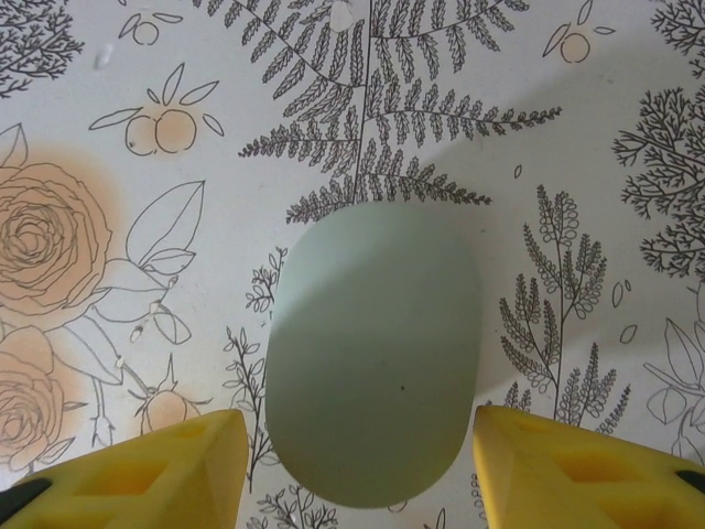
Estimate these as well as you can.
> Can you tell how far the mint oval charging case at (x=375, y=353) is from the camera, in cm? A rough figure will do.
I'd say 8 cm.
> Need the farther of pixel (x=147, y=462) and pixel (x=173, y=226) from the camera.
Pixel (x=173, y=226) is deeper.
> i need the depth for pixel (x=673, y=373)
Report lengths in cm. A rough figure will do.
Pixel (x=673, y=373) sits about 11 cm away.
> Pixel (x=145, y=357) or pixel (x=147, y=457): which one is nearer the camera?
That's pixel (x=147, y=457).
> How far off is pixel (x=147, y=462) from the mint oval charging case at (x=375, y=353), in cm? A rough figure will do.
Approximately 4 cm.
